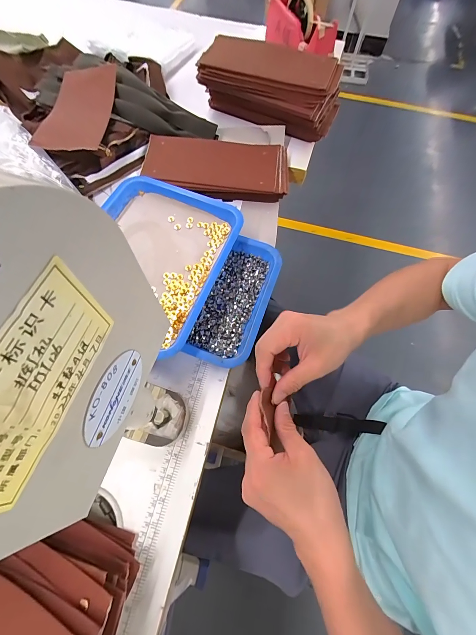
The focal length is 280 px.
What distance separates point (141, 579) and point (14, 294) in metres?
0.40

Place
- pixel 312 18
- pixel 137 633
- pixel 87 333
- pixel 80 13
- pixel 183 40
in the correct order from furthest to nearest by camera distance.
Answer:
pixel 80 13, pixel 183 40, pixel 312 18, pixel 137 633, pixel 87 333

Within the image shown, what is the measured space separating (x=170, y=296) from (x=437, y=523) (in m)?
0.40

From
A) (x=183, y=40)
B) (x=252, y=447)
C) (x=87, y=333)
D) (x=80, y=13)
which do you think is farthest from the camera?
(x=80, y=13)

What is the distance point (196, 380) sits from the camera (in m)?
0.42

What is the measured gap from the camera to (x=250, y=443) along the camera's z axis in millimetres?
273

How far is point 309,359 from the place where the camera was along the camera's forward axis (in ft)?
1.01

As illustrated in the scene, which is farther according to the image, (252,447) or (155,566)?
(155,566)

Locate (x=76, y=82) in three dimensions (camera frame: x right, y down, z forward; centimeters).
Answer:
(-29.8, -43.3, 52.3)

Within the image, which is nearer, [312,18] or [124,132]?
[124,132]

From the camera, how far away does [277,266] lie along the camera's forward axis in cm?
46.3

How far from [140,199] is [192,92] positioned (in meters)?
0.39

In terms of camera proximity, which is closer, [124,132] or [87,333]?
[87,333]

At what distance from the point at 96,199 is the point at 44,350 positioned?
1.750 ft

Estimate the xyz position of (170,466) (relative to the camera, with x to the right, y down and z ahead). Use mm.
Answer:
(-89, 195, 372)

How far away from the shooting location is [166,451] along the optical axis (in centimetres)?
37.8

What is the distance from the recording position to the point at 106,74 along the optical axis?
55.1cm

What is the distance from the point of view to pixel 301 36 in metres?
0.66

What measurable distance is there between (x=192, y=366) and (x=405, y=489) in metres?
0.30

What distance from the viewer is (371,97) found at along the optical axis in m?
1.84

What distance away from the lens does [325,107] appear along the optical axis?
550 millimetres

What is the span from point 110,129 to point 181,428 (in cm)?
55.6

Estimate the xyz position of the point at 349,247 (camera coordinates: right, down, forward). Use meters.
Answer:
(0.535, -0.338, 1.365)
